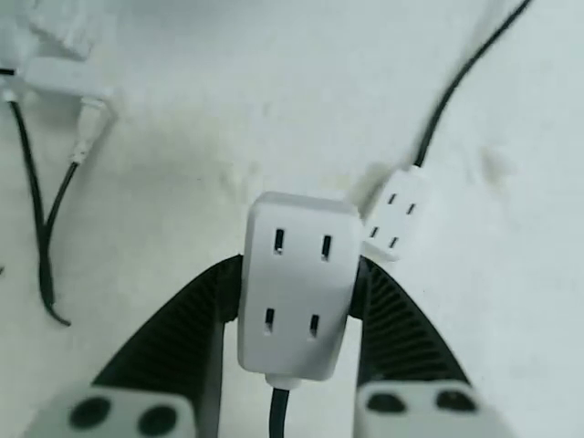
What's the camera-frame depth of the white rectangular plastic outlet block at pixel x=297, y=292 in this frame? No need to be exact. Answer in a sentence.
The white rectangular plastic outlet block at pixel x=297, y=292 is at a depth of 12 cm.
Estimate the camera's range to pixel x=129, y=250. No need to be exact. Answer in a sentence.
Seen from the camera, pixel x=129, y=250 lies at a depth of 28 cm.
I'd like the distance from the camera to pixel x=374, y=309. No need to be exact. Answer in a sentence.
From the lens, pixel x=374, y=309 is about 11 cm away.
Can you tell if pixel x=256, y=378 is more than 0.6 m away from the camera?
No.
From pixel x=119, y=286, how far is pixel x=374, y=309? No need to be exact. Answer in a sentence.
Taking depth into account, pixel x=119, y=286 and pixel x=374, y=309 are 22 cm apart.
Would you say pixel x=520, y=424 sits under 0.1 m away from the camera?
No.
